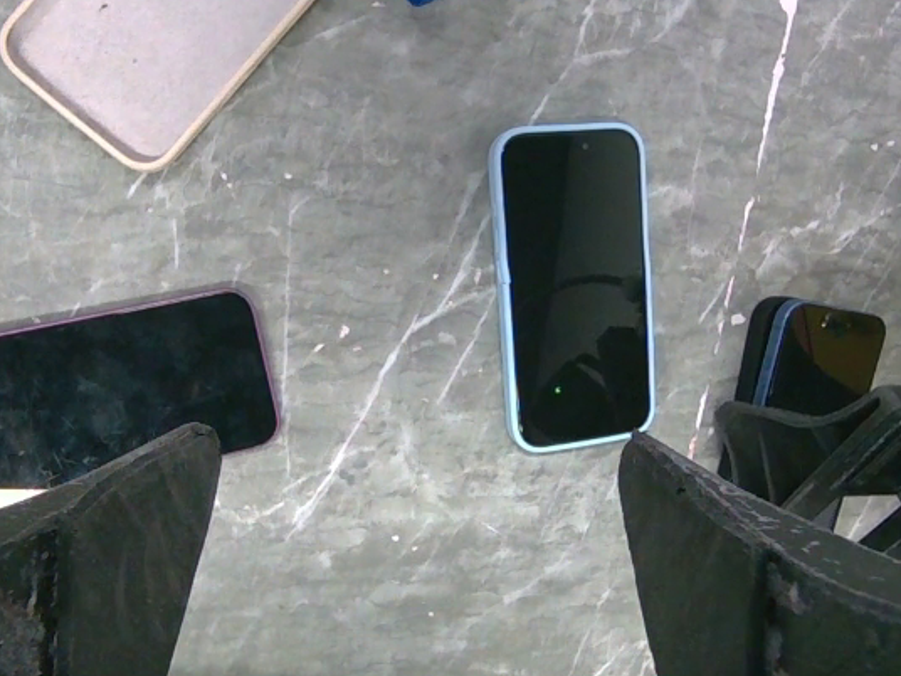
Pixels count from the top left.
Operator: Which way, right or left, would I slide the gripper in a photo edit to move it away from the phone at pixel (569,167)?
Robot: left
Operator: Gripper's trailing side when heading for the phone, camera view: left or right?
Robot: left
